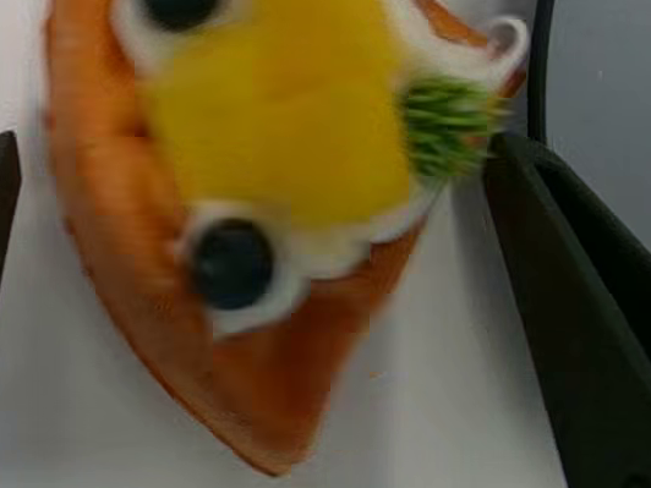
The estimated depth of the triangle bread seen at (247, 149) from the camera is 4.8 inches.
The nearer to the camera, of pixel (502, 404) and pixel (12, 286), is pixel (12, 286).
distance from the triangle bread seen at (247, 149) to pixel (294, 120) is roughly 0.3 inches
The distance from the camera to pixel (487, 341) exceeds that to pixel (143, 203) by 2.8 inches.
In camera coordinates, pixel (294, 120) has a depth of 4.7 inches.
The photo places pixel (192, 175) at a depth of 4.9 inches.
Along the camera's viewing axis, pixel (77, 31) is 5.1 inches out.
